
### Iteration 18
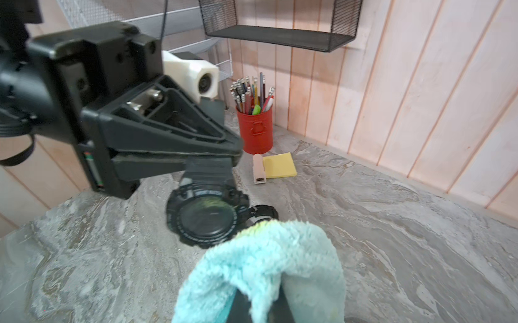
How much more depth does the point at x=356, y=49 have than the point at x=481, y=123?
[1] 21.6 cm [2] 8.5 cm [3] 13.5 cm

[2]

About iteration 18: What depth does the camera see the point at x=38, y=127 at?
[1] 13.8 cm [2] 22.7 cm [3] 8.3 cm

[1]

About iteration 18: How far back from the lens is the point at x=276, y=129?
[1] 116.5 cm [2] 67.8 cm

[2]


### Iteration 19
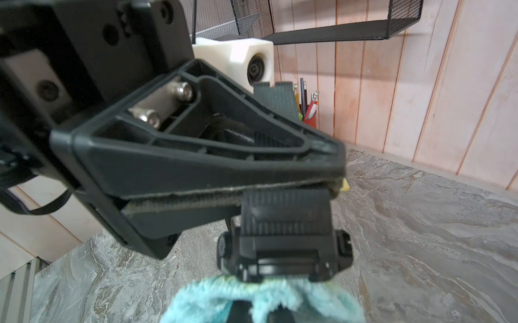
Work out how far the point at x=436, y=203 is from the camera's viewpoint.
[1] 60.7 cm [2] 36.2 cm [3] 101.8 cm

[2]


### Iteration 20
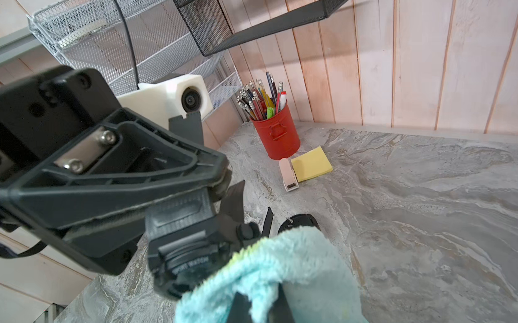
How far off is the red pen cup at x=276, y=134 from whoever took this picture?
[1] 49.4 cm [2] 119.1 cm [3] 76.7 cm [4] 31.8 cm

[1]


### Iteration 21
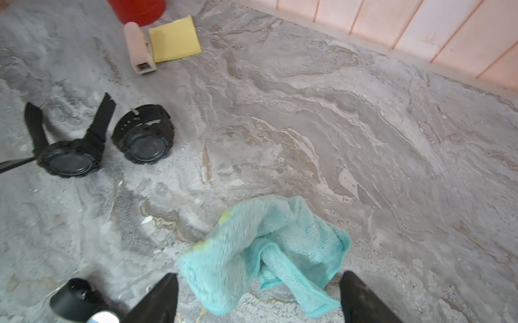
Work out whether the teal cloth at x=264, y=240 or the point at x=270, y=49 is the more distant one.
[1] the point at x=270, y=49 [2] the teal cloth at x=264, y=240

[1]

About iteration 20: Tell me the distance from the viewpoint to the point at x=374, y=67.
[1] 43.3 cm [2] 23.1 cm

[1]

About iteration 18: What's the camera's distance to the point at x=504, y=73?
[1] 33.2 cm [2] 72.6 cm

[1]

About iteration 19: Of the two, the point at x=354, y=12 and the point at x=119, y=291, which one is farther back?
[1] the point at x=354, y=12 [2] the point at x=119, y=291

[1]

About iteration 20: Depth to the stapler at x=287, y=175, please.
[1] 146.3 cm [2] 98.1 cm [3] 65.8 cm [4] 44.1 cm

[4]

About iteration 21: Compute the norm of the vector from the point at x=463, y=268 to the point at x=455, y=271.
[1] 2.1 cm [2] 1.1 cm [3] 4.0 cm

[2]

